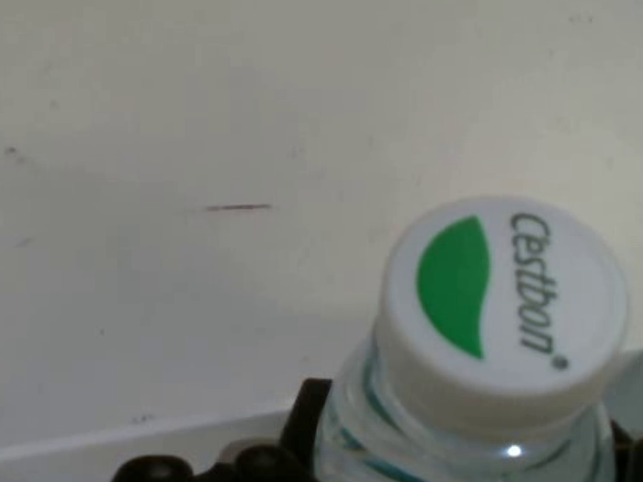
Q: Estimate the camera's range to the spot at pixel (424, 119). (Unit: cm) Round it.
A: 38 centimeters.
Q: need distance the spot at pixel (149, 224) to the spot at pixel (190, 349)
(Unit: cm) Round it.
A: Straight line: 6 centimeters.
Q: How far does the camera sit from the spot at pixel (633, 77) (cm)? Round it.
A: 39 centimeters, roughly.
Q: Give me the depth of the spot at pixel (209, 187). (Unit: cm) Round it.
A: Depth: 36 centimeters.
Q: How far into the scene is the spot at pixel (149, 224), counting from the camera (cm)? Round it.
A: Maybe 35 centimeters.
